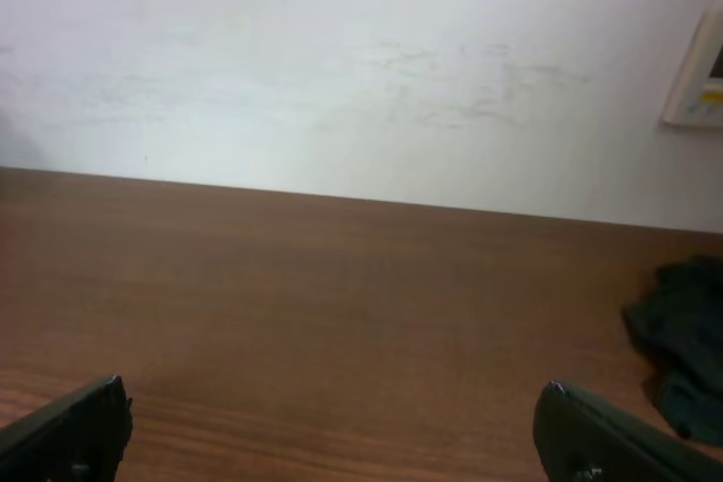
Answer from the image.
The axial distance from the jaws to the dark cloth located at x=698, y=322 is 228 mm.
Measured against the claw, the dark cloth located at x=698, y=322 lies right.
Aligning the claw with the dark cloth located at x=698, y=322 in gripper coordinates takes 303 mm right and 140 mm down.
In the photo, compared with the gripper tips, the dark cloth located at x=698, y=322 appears higher.
